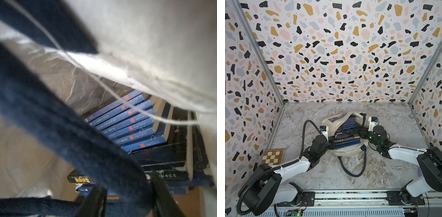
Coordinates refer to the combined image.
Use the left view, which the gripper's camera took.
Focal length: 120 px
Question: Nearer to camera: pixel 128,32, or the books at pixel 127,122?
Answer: Pixel 128,32.

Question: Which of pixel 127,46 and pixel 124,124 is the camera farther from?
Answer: Pixel 124,124.

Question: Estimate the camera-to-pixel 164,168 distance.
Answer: 0.121 m.

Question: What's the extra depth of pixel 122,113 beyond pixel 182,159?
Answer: 0.067 m.

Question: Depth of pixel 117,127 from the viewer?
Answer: 0.192 m.

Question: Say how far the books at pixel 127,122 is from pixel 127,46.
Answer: 0.136 m.

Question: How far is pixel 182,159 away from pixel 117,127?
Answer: 0.101 m.

